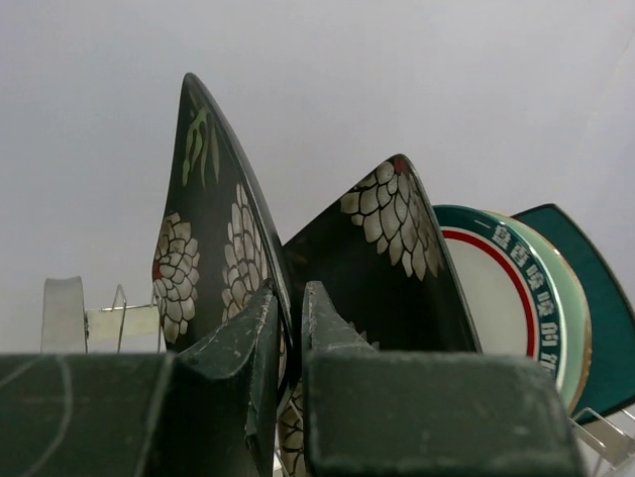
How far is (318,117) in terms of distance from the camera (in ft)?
1.425

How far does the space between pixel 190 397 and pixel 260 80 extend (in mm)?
386

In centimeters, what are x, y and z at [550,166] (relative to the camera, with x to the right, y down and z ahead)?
(40.1, -12.4, 68.5)

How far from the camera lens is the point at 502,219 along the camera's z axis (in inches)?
10.81

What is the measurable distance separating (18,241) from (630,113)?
837mm

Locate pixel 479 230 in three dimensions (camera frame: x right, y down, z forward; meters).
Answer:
(0.116, -0.005, 0.286)

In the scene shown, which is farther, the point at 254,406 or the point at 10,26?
the point at 10,26

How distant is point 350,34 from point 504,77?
25.9 centimetres

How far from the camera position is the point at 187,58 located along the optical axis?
34.5cm

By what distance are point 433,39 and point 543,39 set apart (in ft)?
0.653

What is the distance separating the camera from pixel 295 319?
0.409 feet

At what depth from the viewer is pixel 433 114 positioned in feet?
1.690

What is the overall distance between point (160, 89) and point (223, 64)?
6.3cm

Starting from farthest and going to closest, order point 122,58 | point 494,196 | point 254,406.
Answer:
point 494,196 > point 122,58 > point 254,406

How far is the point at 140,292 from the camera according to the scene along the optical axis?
0.397 meters

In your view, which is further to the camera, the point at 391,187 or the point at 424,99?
the point at 424,99

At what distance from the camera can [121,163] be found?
348 millimetres

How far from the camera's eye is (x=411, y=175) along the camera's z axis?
229 millimetres

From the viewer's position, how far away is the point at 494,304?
26.8 cm

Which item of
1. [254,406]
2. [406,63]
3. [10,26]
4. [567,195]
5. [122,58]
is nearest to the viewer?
[254,406]

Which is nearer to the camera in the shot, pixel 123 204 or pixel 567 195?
pixel 123 204

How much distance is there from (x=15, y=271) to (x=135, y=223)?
104 millimetres

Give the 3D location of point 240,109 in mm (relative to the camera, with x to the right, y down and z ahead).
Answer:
(-76, -127, 390)
